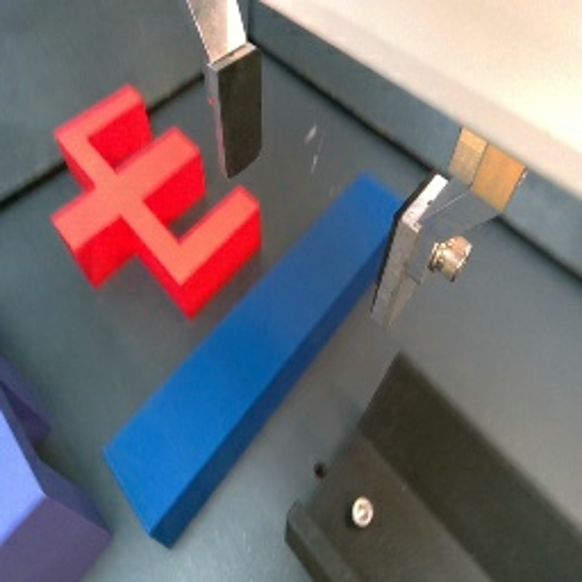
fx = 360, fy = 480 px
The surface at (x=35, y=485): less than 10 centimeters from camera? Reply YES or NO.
NO
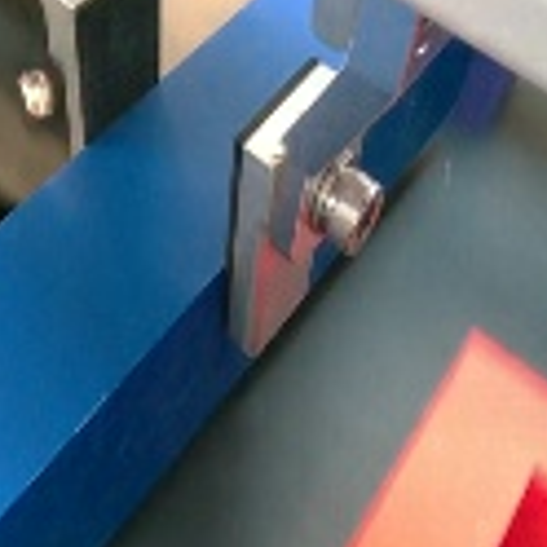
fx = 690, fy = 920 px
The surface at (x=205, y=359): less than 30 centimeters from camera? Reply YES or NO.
YES
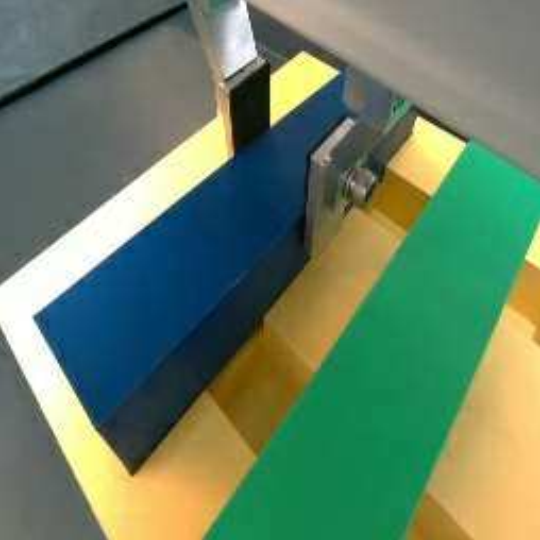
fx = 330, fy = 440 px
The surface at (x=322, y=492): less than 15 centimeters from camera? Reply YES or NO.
YES
